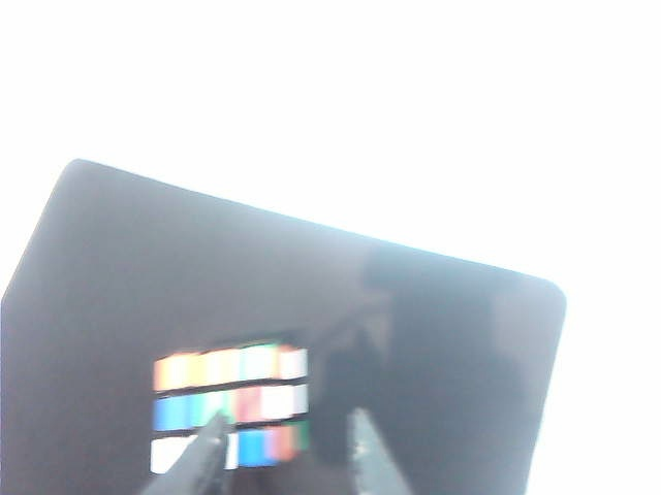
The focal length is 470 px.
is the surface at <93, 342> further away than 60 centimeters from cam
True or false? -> False
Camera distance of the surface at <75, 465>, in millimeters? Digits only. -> 78
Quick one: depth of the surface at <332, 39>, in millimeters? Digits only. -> 327
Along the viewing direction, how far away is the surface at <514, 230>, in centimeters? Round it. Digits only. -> 28
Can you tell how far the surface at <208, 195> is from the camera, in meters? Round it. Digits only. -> 0.31
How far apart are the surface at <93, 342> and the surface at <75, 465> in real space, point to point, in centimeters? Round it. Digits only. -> 25
